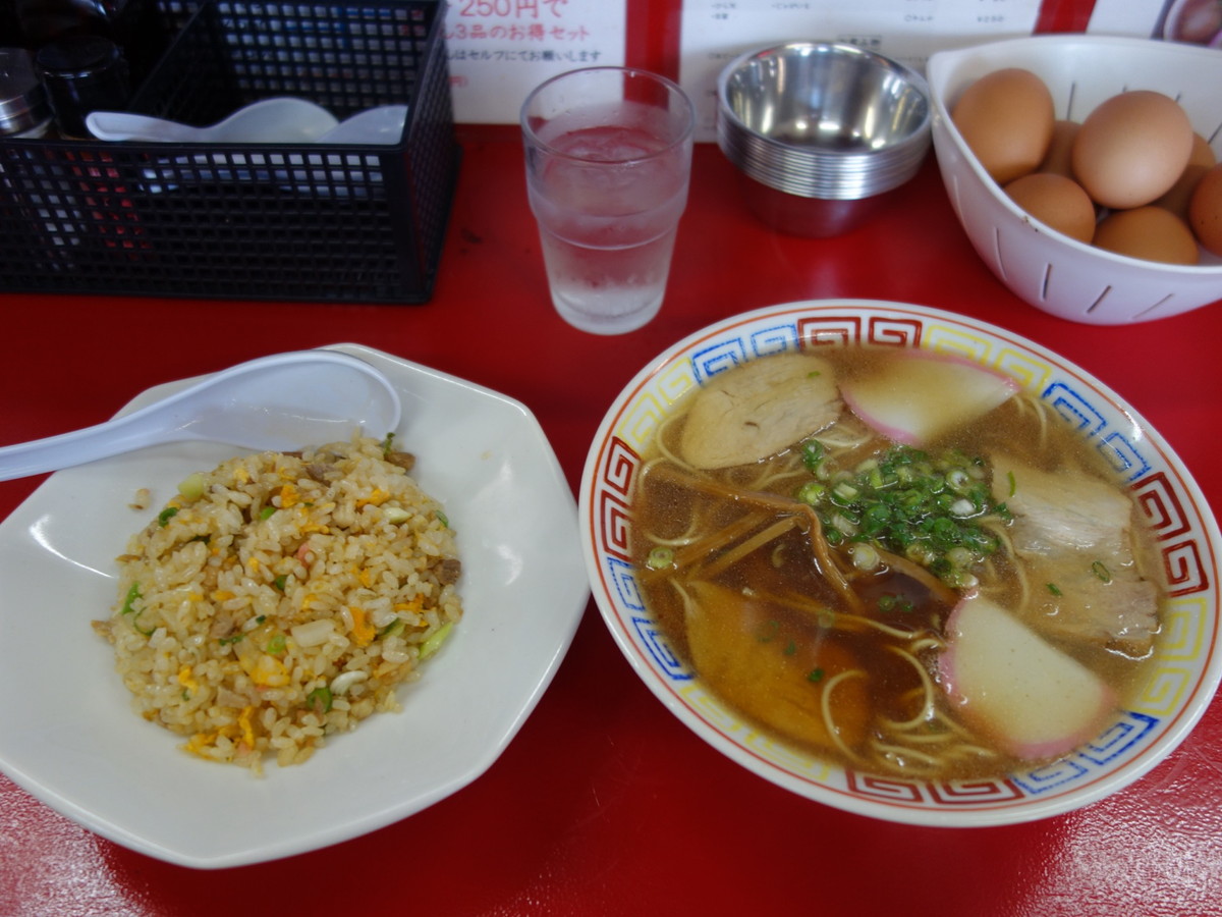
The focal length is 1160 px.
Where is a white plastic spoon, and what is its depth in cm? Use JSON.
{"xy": [226, 129], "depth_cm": 52.3}
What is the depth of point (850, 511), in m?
0.417
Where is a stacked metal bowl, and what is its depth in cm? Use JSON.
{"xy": [820, 132], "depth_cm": 57.2}
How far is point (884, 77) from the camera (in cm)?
55.4
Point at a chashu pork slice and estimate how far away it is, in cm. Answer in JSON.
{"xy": [1077, 557], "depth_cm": 40.0}
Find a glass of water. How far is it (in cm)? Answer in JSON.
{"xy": [607, 190], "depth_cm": 45.8}
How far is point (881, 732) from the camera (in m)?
0.364
